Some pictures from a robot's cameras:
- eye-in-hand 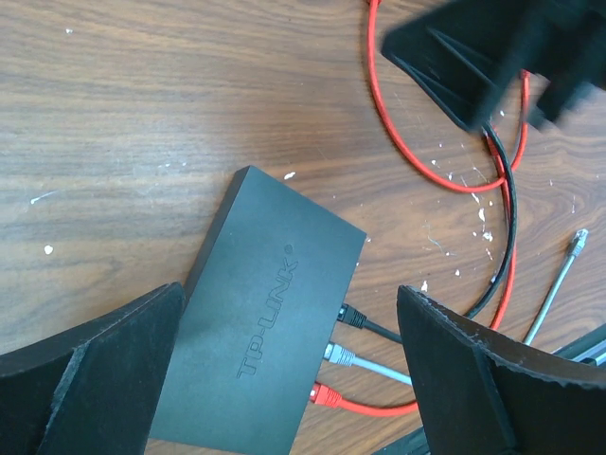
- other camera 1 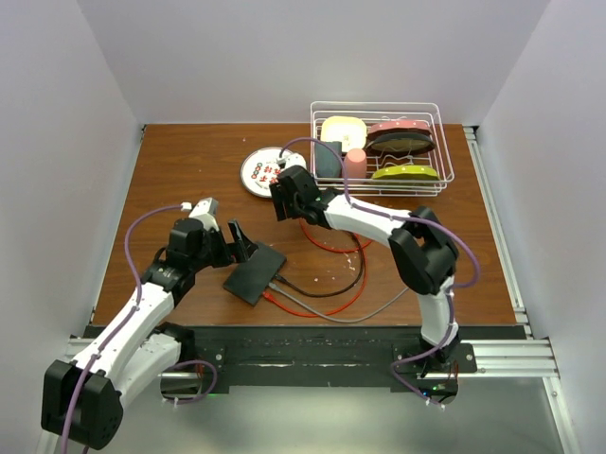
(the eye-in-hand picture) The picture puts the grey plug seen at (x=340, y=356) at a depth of 0.262m.
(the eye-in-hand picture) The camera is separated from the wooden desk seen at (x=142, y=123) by 0.214m.
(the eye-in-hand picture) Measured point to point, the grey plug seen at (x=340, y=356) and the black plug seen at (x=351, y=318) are 0.028m apart.
